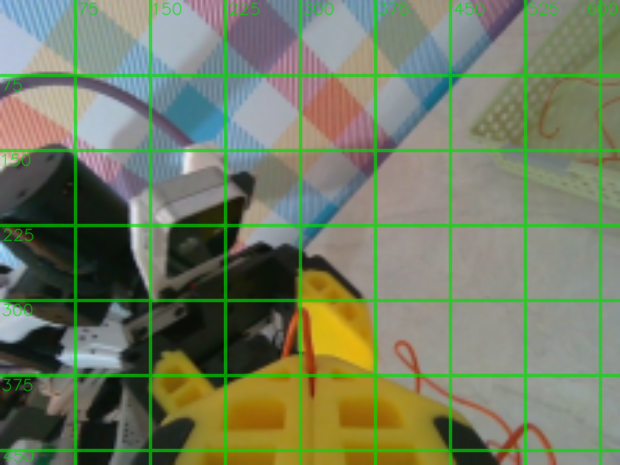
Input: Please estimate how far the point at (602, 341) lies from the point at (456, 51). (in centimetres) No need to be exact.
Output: 59 cm
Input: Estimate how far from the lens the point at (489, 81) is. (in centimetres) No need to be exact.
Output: 61 cm
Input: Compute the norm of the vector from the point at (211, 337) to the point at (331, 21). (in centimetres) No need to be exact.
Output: 59 cm
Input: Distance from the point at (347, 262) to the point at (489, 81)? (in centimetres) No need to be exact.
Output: 37 cm
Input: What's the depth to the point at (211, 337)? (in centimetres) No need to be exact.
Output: 21 cm
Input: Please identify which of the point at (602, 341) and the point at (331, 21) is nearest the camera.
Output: The point at (602, 341)
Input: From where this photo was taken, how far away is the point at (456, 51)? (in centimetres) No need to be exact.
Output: 72 cm
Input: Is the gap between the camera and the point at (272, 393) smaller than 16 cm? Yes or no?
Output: Yes
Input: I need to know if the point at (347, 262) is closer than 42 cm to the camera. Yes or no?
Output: No
